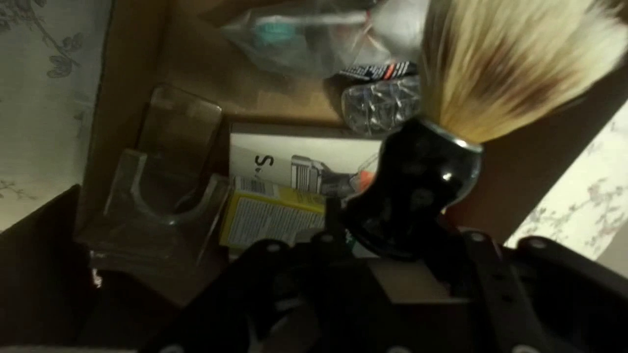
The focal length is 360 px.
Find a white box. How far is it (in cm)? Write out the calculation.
Location: (315, 160)
Endpoints: (301, 190), (307, 126)
Apparent size = √((307 − 301)² + (190 − 126)²) = 64 px
Actual size ≈ 4.9 cm
Distance from the camera = focal length × actual size ÷ apparent size = 360 × 4.9 ÷ 64 = 27.6 cm
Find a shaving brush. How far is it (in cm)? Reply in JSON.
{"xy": [555, 49], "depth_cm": 11.0}
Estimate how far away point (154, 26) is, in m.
0.215
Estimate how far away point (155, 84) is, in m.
0.252
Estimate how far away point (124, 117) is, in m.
0.216
